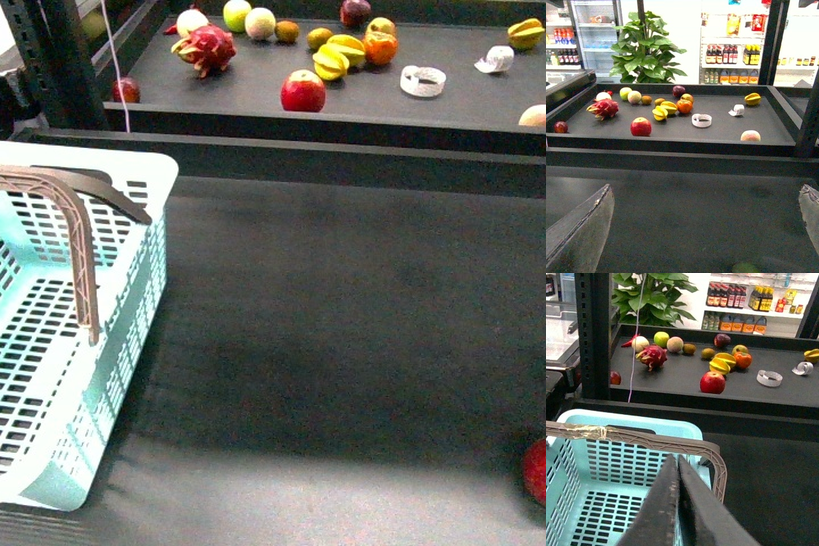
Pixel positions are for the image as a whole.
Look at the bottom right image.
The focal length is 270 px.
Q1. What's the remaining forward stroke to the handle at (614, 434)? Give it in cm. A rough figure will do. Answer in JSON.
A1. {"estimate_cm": 20}

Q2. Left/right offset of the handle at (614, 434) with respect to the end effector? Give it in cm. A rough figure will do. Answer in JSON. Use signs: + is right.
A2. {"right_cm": -5}

